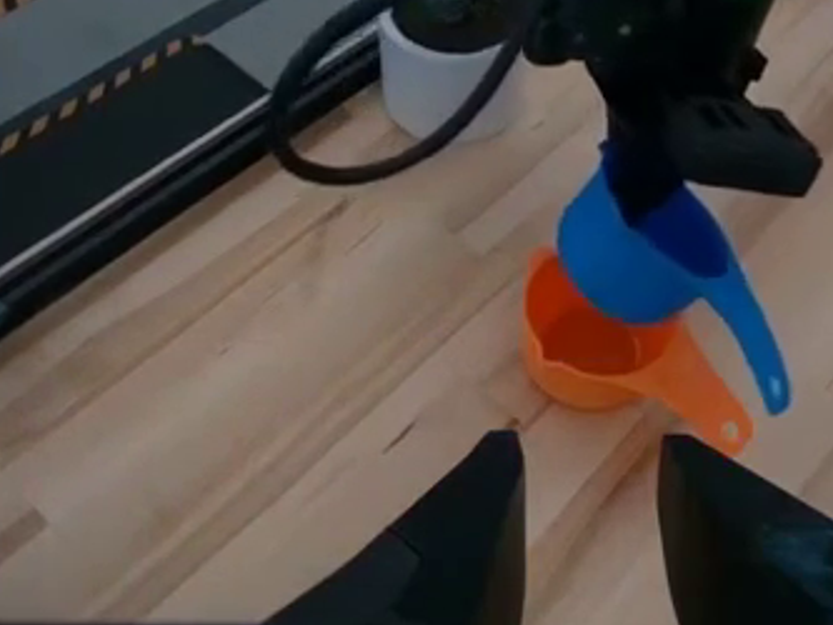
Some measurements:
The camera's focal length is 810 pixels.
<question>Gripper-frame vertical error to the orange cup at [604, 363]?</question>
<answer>Shift 10.7 cm down.</answer>
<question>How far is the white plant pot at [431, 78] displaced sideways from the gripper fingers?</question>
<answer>Close to 7.1 cm left.</answer>
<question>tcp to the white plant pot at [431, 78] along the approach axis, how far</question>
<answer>Looks like 42.6 cm.</answer>
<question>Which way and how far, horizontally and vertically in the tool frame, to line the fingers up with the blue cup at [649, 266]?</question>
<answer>It's 4.1 cm right and 3.6 cm down in the gripper's frame.</answer>
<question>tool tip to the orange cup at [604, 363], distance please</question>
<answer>Roughly 32.5 cm.</answer>
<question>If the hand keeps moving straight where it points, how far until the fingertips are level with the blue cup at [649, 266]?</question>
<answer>24.3 cm ahead.</answer>
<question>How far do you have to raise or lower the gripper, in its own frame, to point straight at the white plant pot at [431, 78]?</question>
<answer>That's 3.4 cm up, gripper frame.</answer>
